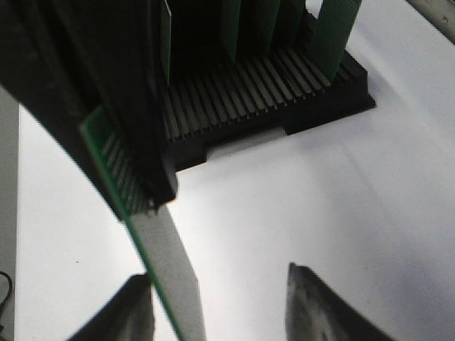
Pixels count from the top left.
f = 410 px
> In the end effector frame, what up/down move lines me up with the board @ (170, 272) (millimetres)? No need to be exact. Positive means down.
-11
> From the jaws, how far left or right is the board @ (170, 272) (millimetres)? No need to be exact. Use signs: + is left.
14
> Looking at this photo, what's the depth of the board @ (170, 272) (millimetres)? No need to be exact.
110
